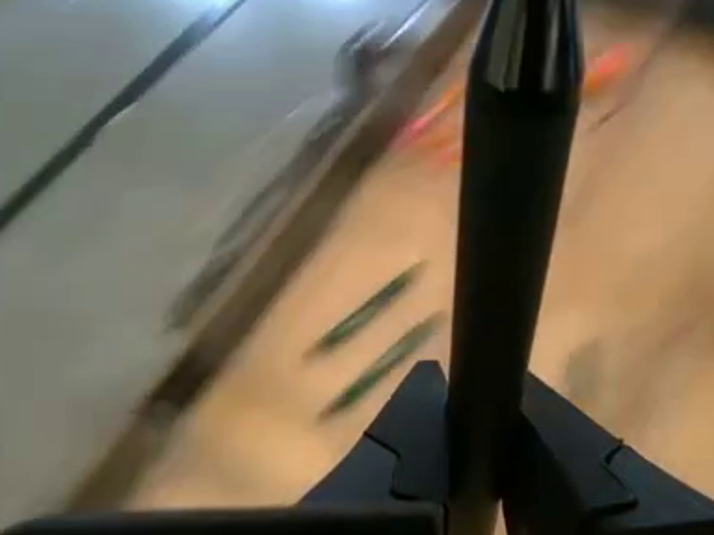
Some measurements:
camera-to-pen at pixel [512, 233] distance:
66 millimetres
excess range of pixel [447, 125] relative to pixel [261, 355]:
86 millimetres
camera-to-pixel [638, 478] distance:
60 millimetres
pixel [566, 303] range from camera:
392 millimetres
